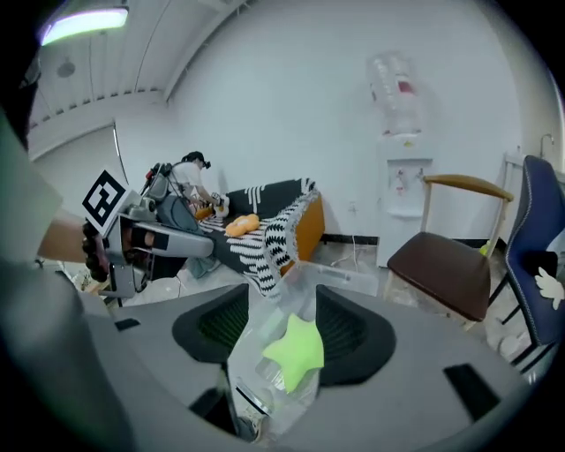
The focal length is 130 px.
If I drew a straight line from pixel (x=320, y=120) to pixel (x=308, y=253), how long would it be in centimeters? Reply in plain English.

In the real scene, pixel (x=320, y=120) and pixel (x=308, y=253) are separated by 96.1 cm, point to point.

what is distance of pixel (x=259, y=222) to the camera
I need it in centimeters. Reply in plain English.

The distance from the camera to pixel (x=259, y=222) is 105.4 cm.

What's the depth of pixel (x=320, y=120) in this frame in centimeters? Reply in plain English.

In this image, the depth of pixel (x=320, y=120) is roughly 81.4 cm.

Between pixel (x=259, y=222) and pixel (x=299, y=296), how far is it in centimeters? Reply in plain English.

Between pixel (x=299, y=296) and pixel (x=259, y=222), the distance is 62.0 cm.

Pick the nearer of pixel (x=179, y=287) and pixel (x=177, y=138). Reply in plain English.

Between pixel (x=177, y=138) and pixel (x=179, y=287), the nearer to the camera turns out to be pixel (x=179, y=287).

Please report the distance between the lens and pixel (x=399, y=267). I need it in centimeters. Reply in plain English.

Pixel (x=399, y=267) has a depth from the camera of 36.2 cm.

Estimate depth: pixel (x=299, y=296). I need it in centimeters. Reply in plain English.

The z-distance from the camera to pixel (x=299, y=296) is 76.7 cm.

